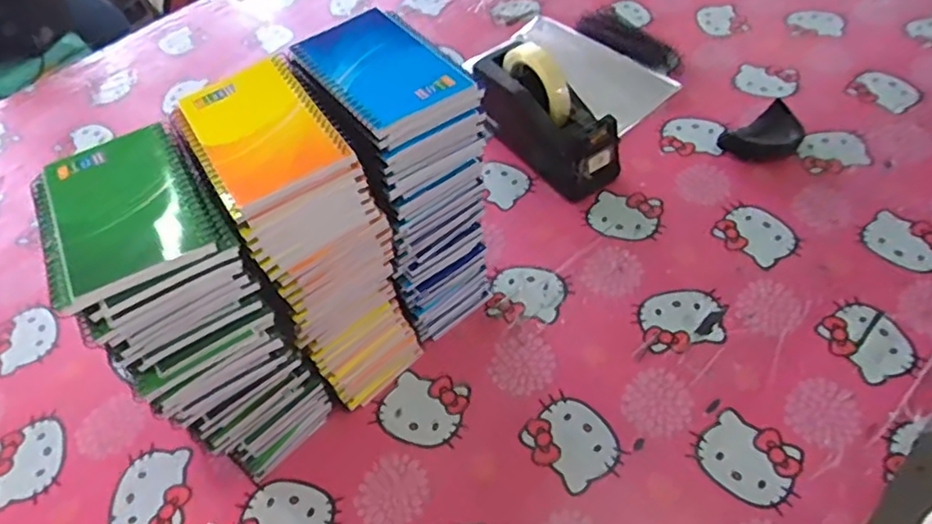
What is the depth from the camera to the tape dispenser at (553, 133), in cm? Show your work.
Edges: (482, 57), (611, 182)
Actual size across the view ≈ 21.5 cm
Size in pixels = √((611 - 482)² + (182 - 57)²) = 180 px
Focal length ≈ 610 px
Depth = focal length · actual size / size in pixels = 610 · 21.5 / 180 = 72.9 cm
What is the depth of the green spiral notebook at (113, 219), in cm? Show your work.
Edges: (42, 250), (194, 185)
Actual size across the view ≈ 10.5 cm
Size in pixels = √((194 - 42)² + (250 - 185)²) = 165 px
Depth = focal length · actual size / size in pixels = 610 · 10.5 / 165 = 38.8 cm
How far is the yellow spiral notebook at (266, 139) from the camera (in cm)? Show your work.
Edges: (229, 76), (297, 195)
Actual size across the view ≈ 9.5 cm
Size in pixels = √((297 - 229)² + (195 - 76)²) = 137 px
Depth = focal length · actual size / size in pixels = 610 · 9.5 / 137 = 42.3 cm
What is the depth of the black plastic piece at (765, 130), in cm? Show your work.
Edges: (721, 149), (788, 107)
Actual size across the view ≈ 9.8 cm
Size in pixels = √((788 - 721)² + (149 - 107)²) = 79 px
Depth = focal length · actual size / size in pixels = 610 · 9.8 / 79 = 75.7 cm
